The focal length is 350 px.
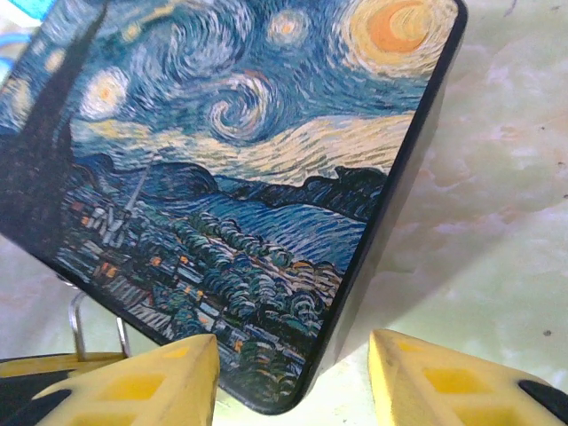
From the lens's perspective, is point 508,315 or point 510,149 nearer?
point 508,315

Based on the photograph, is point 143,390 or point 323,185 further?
point 323,185

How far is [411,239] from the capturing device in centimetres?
19.9

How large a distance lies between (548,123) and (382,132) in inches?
5.18

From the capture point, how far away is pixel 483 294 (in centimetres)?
18.1

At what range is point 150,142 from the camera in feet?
0.54

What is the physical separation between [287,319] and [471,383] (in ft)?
0.21

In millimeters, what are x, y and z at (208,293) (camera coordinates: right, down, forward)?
(-30, 31, 133)

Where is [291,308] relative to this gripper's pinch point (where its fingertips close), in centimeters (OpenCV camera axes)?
(0.0, -0.3, 2.9)

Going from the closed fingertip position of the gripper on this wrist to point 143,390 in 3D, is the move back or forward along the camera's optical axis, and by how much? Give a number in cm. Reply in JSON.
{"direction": "back", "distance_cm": 2.0}

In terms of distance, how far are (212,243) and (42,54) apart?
0.18 m

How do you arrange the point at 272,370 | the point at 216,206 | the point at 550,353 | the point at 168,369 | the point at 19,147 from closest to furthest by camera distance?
the point at 168,369
the point at 272,370
the point at 216,206
the point at 550,353
the point at 19,147

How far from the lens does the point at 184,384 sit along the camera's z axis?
6.7 cm

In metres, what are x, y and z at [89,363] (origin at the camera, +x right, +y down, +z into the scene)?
(-0.102, 0.078, 0.177)

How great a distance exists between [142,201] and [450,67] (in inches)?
5.47

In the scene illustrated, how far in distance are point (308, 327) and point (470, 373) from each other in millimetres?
58

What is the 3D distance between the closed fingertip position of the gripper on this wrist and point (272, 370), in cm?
3.1

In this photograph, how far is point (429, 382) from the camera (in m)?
0.07

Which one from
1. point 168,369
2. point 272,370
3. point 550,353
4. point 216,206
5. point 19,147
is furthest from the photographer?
point 19,147

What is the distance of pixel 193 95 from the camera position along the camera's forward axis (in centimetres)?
16.3

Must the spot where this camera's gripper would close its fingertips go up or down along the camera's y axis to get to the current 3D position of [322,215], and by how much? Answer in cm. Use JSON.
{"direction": "up", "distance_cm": 3.6}

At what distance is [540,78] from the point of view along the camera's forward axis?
0.662ft

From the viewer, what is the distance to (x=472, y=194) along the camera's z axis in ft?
0.64

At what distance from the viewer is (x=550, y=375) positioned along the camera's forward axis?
163 millimetres

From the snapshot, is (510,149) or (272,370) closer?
(272,370)

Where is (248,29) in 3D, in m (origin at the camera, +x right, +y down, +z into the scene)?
(-0.018, -0.088, 0.164)

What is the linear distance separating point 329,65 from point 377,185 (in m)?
0.06
